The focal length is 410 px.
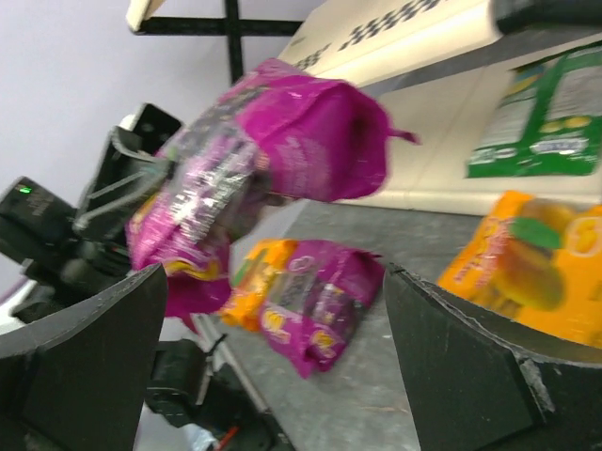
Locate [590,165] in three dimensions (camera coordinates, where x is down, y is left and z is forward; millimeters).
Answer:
(-54, -262, 382)

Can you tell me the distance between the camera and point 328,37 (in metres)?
0.524

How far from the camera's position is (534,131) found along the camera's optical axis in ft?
1.425

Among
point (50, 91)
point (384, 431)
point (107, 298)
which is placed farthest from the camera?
point (50, 91)

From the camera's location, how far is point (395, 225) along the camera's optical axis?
0.574m

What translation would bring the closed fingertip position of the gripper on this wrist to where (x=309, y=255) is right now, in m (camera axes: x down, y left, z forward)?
(0.023, -0.021, 0.406)

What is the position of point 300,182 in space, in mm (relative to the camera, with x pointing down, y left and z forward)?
(-19, 0, 186)

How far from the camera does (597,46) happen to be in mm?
435

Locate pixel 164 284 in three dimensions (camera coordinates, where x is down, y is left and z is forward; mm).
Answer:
(21, 49, 141)

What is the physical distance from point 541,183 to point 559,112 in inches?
3.03

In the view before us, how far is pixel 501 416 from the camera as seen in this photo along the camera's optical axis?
7.3cm

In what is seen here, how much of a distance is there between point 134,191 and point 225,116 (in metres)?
0.089

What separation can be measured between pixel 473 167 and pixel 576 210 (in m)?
0.178

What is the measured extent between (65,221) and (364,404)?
0.339 meters

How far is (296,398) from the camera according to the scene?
1.637 feet

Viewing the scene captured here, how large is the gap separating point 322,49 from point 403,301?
0.456m

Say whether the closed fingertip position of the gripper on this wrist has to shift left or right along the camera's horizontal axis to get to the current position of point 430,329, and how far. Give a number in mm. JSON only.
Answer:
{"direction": "right", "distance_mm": 43}

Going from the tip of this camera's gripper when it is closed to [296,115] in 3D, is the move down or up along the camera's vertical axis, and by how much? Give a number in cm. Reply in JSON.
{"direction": "up", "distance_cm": 6.6}

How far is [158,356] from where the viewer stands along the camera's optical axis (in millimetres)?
484

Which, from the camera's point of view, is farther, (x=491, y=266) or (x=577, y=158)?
(x=577, y=158)

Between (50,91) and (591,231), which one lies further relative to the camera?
(50,91)

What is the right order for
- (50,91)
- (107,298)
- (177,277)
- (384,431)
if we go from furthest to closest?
(50,91) > (384,431) > (177,277) > (107,298)

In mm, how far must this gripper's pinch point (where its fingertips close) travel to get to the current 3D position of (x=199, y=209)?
51

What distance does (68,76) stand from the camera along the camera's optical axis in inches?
25.51

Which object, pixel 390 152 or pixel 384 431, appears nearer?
pixel 384 431

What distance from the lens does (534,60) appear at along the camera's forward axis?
0.500 meters

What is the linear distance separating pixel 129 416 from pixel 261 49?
0.772 metres
